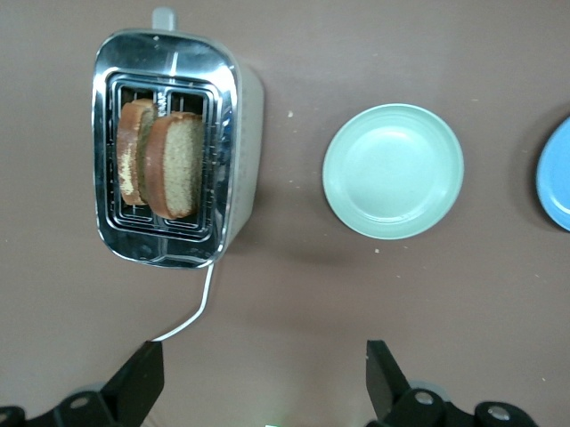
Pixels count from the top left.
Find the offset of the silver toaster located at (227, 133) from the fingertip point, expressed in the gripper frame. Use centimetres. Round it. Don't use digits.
Left five centimetres, up thirteen centimetres, forward twenty centimetres.

